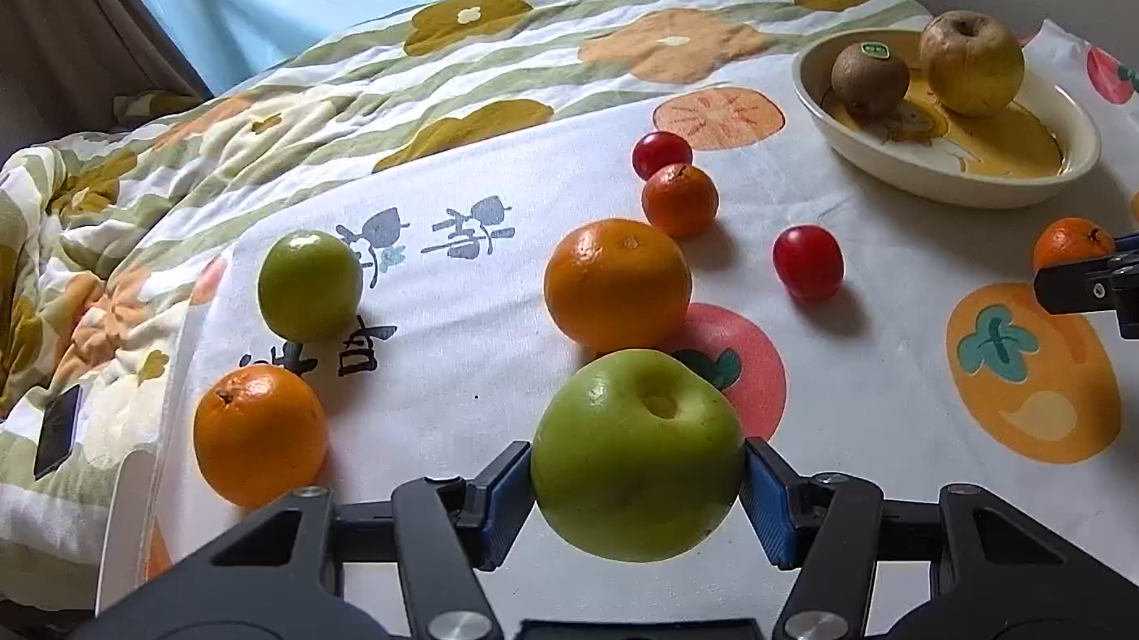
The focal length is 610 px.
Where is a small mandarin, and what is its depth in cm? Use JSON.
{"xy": [679, 201], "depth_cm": 27.9}
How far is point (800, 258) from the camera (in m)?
0.248
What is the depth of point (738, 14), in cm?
93.3
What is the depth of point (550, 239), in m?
0.306
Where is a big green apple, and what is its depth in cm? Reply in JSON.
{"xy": [637, 456], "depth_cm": 12.1}
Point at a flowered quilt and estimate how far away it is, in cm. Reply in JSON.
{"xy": [244, 120], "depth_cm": 88.4}
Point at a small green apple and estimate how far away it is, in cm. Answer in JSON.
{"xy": [310, 286], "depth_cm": 25.2}
